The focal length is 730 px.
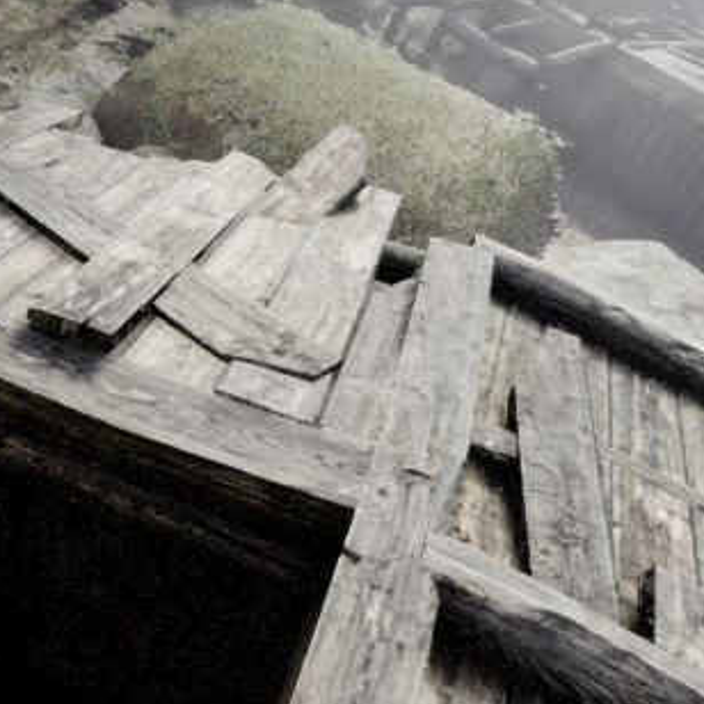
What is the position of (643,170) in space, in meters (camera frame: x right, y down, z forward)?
(8.22, -5.43, 22.66)

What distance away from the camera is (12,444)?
349 centimetres

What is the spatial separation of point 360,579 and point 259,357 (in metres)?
1.18

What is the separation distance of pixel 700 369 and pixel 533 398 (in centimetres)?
147

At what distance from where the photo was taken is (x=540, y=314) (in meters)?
4.77

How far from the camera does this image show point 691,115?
2127 centimetres

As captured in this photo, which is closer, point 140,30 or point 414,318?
point 414,318

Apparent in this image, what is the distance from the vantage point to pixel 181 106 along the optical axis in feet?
47.3

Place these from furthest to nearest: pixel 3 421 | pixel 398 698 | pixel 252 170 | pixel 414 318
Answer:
1. pixel 252 170
2. pixel 414 318
3. pixel 3 421
4. pixel 398 698

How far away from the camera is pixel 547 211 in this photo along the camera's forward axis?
1878 centimetres

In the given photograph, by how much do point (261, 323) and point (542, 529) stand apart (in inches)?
63.2

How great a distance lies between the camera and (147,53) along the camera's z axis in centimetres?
1631

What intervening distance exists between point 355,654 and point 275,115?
13169 millimetres

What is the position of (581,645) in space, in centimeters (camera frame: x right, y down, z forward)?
(81, 106, 314)

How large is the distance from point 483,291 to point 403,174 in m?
10.7

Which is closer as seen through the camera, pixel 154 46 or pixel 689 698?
pixel 689 698

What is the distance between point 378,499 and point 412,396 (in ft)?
2.12

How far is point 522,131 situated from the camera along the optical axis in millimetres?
16726

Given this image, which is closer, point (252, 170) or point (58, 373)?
point (58, 373)

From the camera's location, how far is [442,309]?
4210 millimetres

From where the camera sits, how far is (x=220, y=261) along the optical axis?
177 inches

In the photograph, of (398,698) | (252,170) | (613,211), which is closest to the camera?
(398,698)

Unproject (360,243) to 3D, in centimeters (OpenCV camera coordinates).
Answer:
(3, -77, 514)
